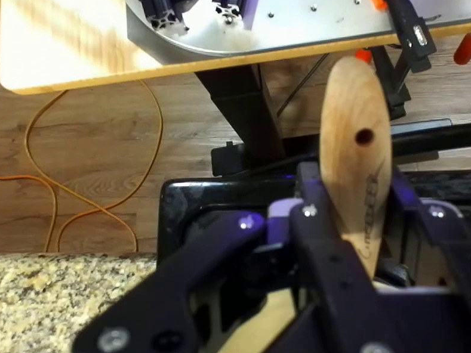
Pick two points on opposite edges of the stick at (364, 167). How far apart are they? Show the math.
Physical size ≈ 2.4 cm
Opposite edges: (319, 167), (391, 167)
Apparent size = 391 - 319 = 72 px
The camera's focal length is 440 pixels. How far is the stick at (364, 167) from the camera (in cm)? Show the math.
Depth = focal length · physical size / apparent size = 440 · 2.4 / 72 = 14.7 cm
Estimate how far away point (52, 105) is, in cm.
140.2
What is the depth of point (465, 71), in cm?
129.7
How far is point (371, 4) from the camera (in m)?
0.399
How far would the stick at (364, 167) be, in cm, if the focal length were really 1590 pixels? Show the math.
Depth = focal length · physical size / apparent size = 1590 · 2.4 / 72 = 53.0 cm
